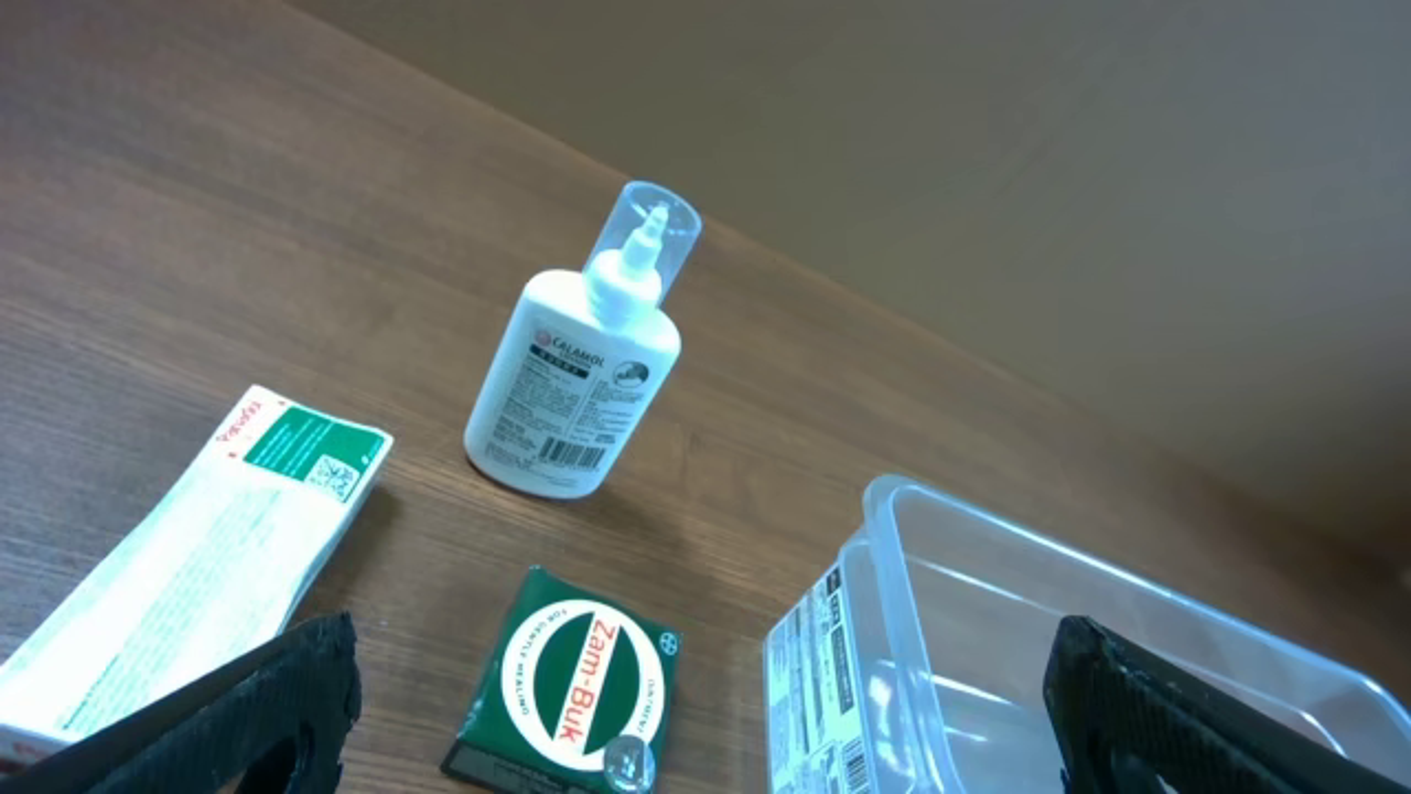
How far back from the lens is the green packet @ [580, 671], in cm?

23.3 centimeters

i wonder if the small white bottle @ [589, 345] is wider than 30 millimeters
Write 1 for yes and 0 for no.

1

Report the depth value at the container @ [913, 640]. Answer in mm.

223 millimeters

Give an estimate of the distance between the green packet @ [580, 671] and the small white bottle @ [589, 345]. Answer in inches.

4.4 inches

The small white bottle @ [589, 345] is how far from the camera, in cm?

25.8 centimeters

